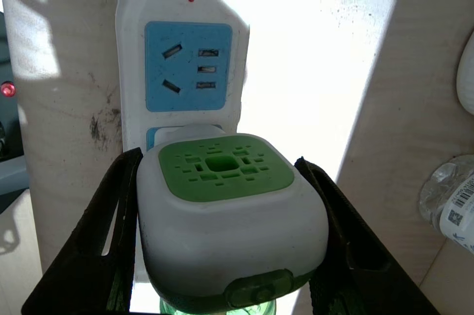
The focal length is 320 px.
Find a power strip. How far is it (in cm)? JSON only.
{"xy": [181, 35], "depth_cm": 11.6}
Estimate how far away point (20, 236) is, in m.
1.031
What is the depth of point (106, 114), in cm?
16.9
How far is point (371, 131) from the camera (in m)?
0.216
